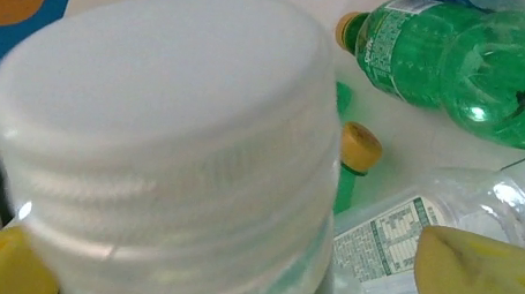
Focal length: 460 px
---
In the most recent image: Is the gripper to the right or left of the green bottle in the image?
left
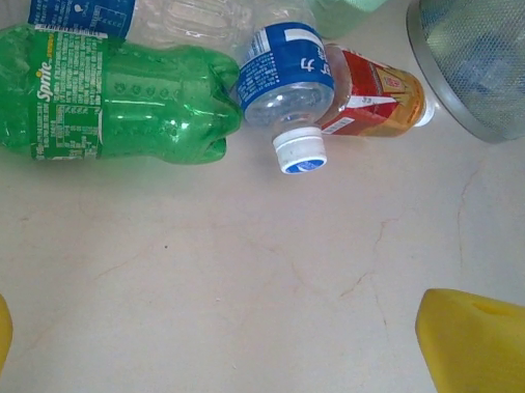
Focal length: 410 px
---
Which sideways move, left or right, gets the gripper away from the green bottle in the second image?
right
